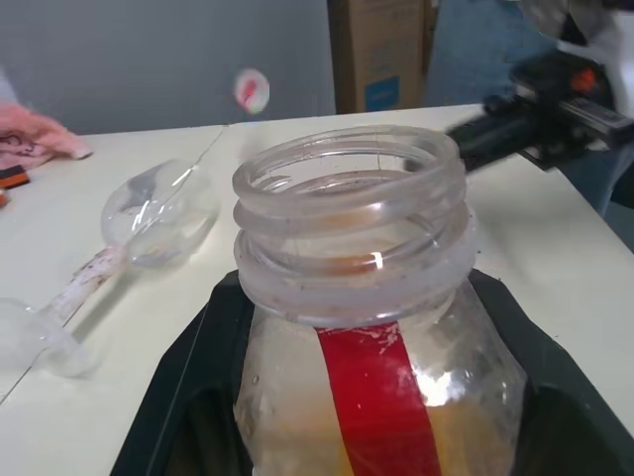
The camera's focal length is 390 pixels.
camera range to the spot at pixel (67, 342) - 25.2 centimetres
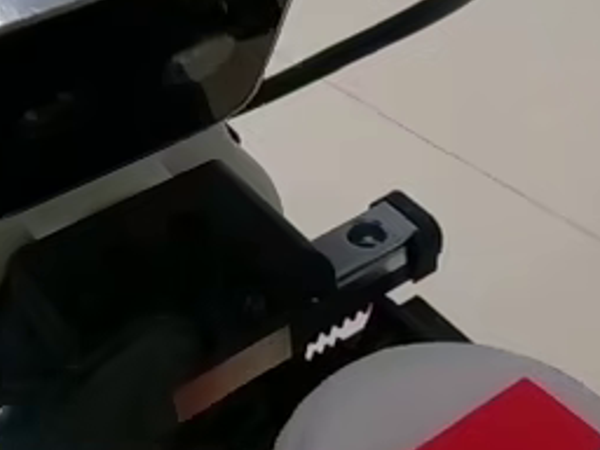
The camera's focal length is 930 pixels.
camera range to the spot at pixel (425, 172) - 43.6 centimetres
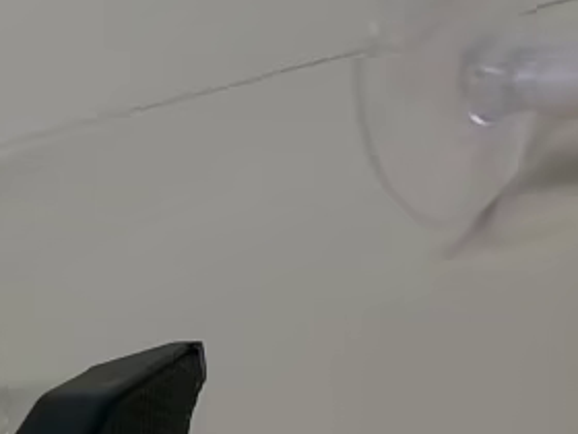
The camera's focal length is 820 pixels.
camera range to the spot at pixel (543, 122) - 21.7 centimetres
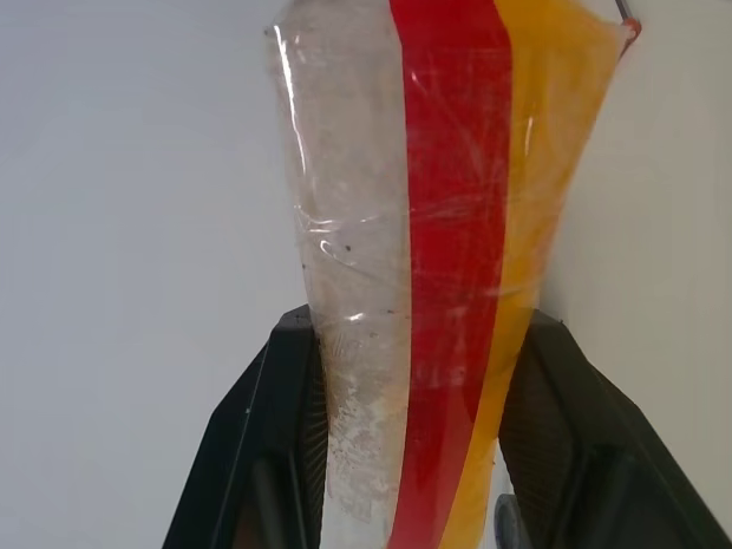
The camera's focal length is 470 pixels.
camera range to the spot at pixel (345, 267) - 7.2 centimetres
